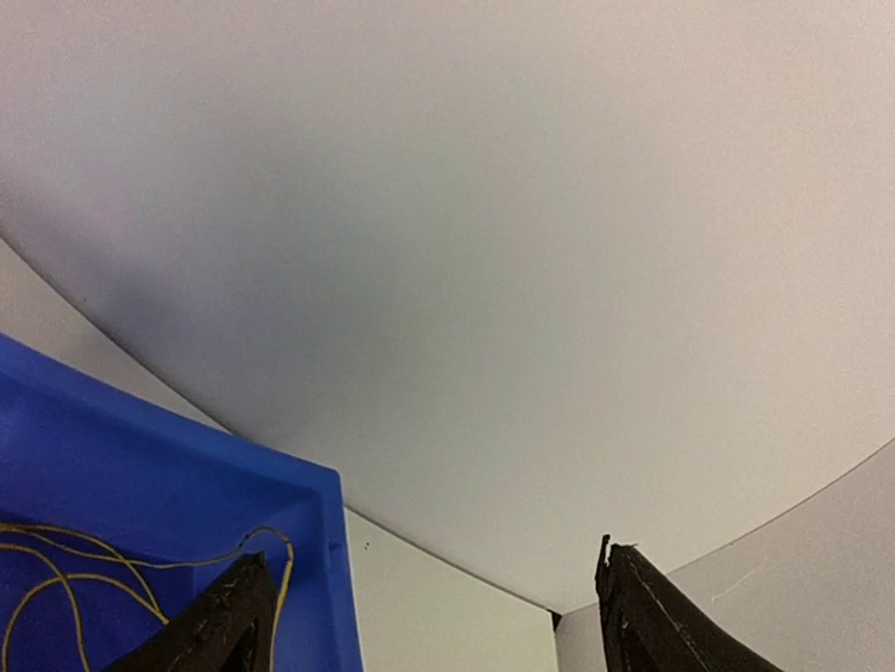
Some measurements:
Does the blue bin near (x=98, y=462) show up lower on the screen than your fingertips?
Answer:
No
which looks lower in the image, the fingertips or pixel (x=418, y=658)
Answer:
Pixel (x=418, y=658)
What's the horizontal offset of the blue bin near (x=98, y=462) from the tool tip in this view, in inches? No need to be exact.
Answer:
Left 4 in
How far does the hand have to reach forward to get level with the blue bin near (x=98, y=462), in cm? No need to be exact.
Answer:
4 cm
